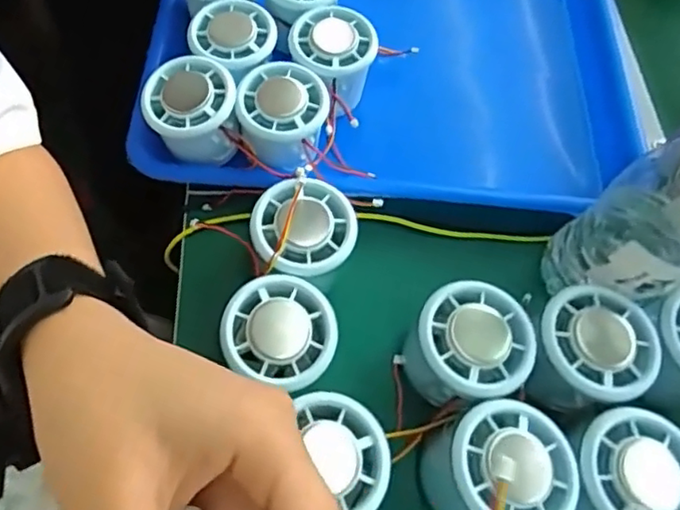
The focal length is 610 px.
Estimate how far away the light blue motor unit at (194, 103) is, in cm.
38.5
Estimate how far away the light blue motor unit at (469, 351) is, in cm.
32.5
